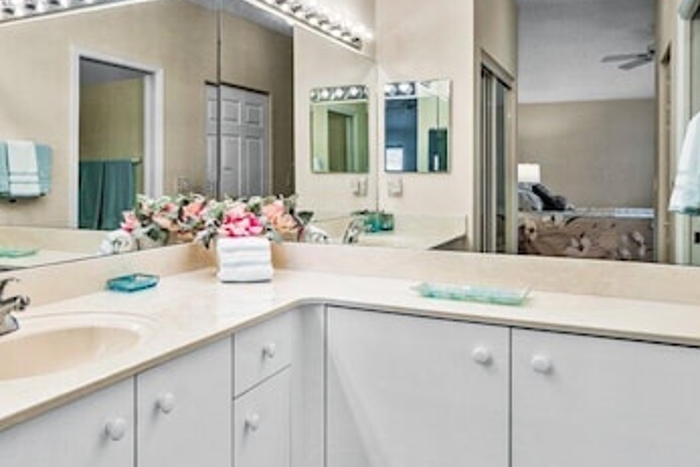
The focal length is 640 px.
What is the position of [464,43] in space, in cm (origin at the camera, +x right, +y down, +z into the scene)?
(37, -63, 211)

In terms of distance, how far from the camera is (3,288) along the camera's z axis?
1423 millimetres

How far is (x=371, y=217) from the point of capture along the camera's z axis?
229 centimetres

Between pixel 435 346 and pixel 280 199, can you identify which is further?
pixel 280 199

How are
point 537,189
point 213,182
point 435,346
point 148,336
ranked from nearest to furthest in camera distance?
point 148,336 → point 435,346 → point 537,189 → point 213,182

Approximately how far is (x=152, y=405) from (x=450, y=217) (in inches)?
47.7

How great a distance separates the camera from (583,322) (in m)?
1.66

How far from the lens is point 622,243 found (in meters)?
2.00

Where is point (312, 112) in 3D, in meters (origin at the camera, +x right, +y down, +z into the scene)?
(-0.14, -0.46, 2.36)

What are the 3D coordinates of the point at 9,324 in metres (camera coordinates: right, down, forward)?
(-0.80, 0.21, 1.44)

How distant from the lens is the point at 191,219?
231 centimetres

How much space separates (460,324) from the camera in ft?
5.71

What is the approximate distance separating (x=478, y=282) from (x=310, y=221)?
66 cm

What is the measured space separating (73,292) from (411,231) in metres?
1.11

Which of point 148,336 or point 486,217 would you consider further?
point 486,217

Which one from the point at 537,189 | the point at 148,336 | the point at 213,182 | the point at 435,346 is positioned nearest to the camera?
the point at 148,336

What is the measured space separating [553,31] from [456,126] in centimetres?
41

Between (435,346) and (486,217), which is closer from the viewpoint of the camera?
(435,346)

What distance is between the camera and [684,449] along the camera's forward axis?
5.16 ft

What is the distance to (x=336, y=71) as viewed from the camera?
2304mm

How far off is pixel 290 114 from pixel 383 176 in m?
0.46

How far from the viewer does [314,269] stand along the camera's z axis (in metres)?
2.39

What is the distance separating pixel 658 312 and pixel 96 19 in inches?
72.5
